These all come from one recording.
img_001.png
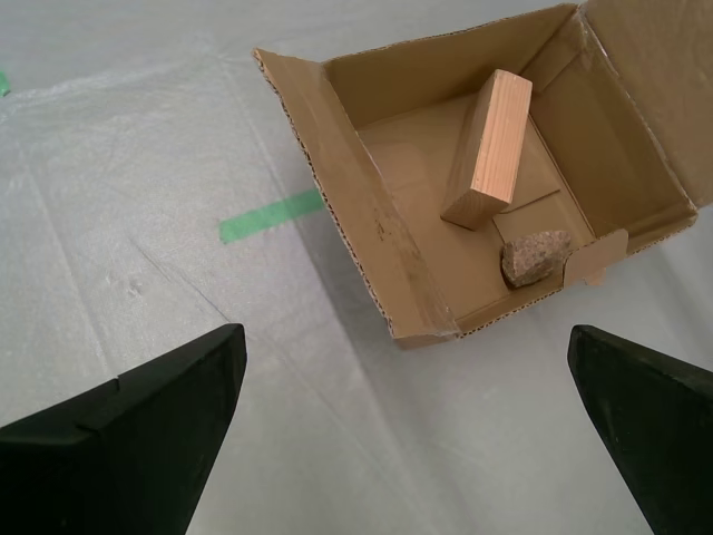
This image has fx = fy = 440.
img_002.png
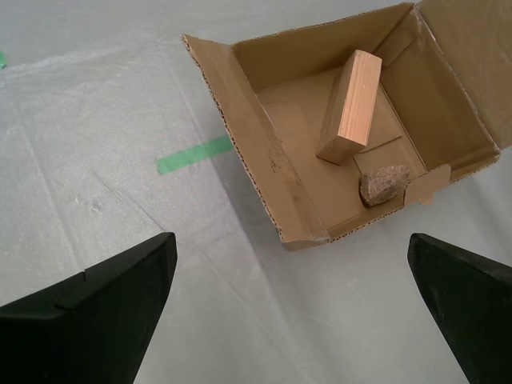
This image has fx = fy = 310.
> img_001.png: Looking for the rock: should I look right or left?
right
